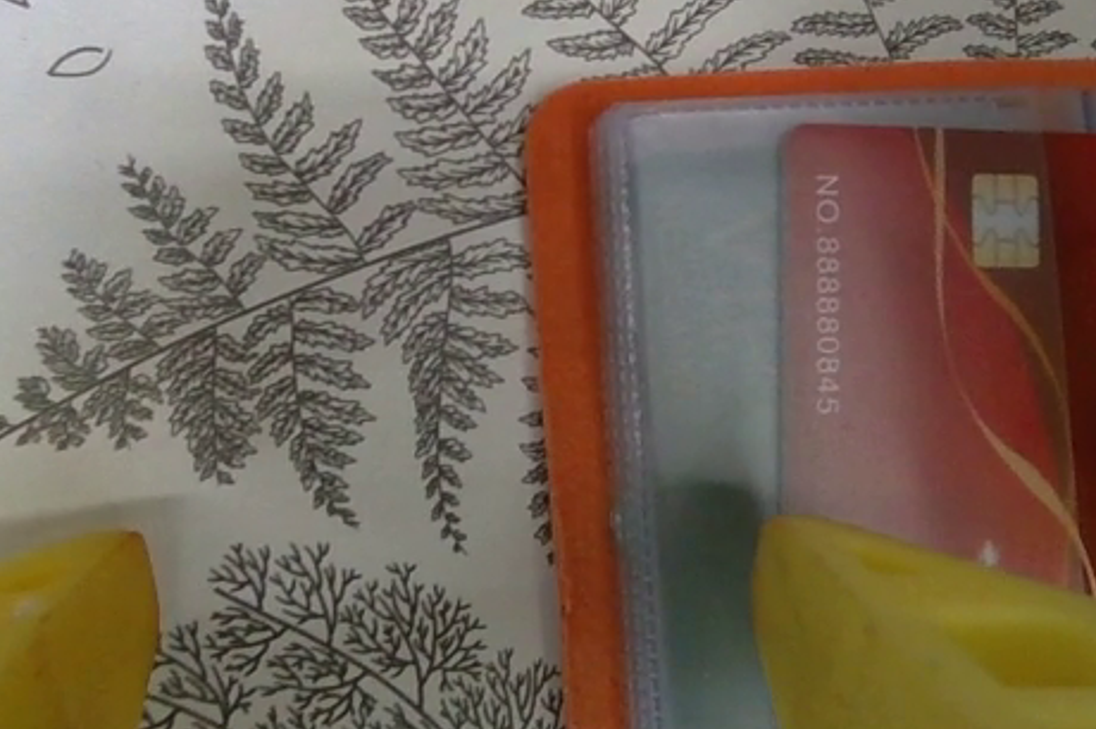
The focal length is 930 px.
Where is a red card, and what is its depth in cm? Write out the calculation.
Position in the image: (923, 334)
Edges: (788, 353), (1062, 355)
Span in the image = sqrt((1062 - 788)^2 + (355 - 353)^2) = 274 px
Physical span ≈ 3.3 cm
Depth = focal length * physical span / span in the image = 930 * 3.3 / 274 = 11.2 cm
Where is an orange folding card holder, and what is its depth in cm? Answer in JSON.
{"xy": [563, 222], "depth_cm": 10.9}
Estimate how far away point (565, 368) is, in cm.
10.9
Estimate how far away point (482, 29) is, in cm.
11.1
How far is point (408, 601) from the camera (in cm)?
10.6
